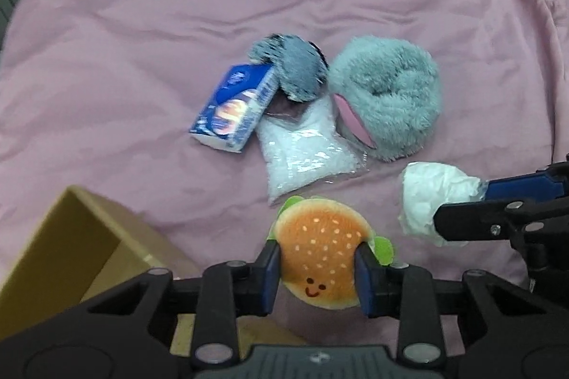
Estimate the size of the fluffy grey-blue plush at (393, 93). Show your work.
True size: about 9.5 cm
Edge pixels: (358, 37), (424, 143)
Size in pixels = sqrt((424 - 358)^2 + (143 - 37)^2) = 125 px
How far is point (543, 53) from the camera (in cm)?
34.3
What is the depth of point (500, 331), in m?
0.061
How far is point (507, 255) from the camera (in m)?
0.255
